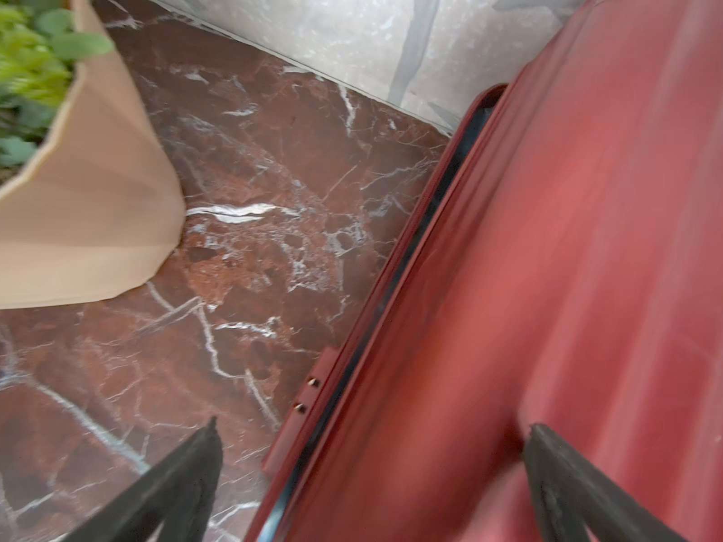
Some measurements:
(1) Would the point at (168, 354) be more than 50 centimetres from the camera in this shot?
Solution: nope
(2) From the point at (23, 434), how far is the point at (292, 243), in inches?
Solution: 10.3
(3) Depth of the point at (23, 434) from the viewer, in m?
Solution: 0.258
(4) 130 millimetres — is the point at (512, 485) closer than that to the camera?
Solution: yep
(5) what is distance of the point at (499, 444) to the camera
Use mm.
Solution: 99
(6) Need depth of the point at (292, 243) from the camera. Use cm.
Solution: 32.4
